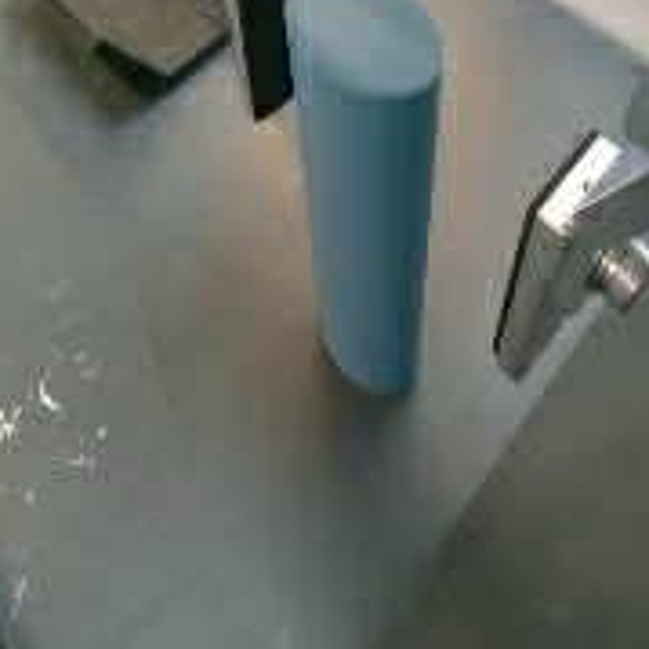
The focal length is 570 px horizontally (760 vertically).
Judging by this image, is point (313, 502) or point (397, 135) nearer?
point (397, 135)

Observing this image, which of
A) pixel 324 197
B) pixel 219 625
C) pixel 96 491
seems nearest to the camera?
pixel 324 197

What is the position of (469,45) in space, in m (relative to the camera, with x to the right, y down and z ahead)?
(0.073, -0.106, 0.278)

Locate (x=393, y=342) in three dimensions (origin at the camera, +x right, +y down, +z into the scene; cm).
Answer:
(2.2, 0.4, 18.3)

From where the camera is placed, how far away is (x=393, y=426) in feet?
0.641

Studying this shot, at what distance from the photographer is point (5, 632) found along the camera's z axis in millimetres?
178

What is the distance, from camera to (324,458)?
192mm

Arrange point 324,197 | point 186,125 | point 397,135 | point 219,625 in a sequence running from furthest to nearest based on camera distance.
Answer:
point 186,125, point 219,625, point 324,197, point 397,135

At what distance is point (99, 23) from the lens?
28.0 cm

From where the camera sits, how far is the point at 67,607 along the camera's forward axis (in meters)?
0.180

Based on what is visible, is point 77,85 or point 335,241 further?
point 77,85

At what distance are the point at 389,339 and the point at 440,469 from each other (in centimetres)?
3.8

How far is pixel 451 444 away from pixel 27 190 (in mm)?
204

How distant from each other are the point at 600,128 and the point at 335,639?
199mm

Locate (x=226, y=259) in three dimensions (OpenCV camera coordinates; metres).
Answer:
(-0.039, -0.020, 0.233)

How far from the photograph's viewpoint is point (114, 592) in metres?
0.180

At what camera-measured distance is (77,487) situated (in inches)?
7.73

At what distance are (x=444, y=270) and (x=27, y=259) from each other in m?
0.172

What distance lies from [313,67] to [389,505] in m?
0.108

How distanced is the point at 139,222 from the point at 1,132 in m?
0.091

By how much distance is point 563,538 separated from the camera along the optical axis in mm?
138

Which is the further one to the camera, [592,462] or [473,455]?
[473,455]

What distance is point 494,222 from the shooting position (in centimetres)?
22.9
